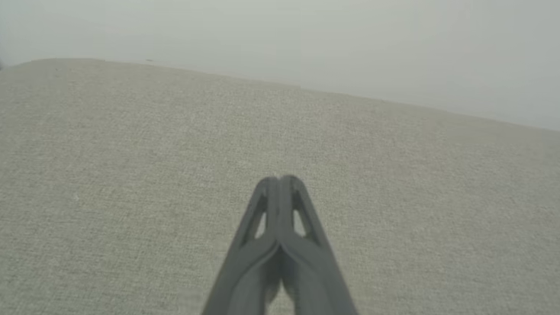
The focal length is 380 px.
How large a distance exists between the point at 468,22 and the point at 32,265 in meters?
0.624

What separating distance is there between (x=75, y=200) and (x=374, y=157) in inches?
9.71

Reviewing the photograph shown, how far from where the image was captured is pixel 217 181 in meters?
0.296

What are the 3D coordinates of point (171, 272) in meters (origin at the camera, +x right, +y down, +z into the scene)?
(-0.065, 0.069, 0.227)

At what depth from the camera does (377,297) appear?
22.9 centimetres

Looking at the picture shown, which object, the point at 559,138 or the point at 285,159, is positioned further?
the point at 559,138

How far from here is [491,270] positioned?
25.5 centimetres

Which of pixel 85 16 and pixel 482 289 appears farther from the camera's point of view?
pixel 85 16

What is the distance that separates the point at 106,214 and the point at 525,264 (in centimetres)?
29.8

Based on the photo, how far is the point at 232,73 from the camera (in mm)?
656

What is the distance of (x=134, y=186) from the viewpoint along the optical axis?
11.10 inches

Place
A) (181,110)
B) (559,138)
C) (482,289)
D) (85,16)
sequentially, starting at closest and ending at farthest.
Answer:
(482,289)
(181,110)
(559,138)
(85,16)

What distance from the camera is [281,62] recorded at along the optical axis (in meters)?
0.638

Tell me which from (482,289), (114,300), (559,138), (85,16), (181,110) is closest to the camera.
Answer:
(114,300)

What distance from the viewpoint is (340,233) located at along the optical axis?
0.871ft

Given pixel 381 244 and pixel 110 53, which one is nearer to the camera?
pixel 381 244

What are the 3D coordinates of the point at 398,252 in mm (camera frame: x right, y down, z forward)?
(83, 66, 259)

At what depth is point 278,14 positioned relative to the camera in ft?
1.945

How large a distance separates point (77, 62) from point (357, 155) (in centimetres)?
37.5

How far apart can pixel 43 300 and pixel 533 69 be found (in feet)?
2.346

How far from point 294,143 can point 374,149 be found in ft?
0.262

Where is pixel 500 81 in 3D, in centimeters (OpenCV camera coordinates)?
(37.4, -12.9, 61.8)

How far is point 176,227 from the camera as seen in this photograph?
0.834ft
